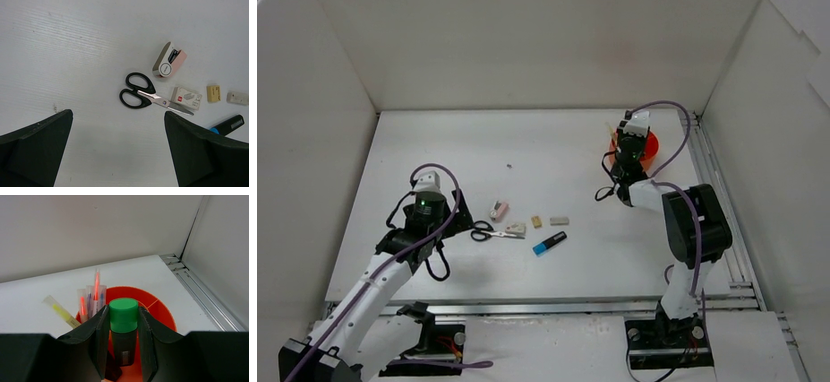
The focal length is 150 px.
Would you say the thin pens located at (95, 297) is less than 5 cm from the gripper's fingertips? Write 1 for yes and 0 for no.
0
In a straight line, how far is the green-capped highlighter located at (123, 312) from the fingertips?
2.0 cm
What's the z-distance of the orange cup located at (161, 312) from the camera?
24.9 cm
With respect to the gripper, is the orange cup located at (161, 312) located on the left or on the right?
Right
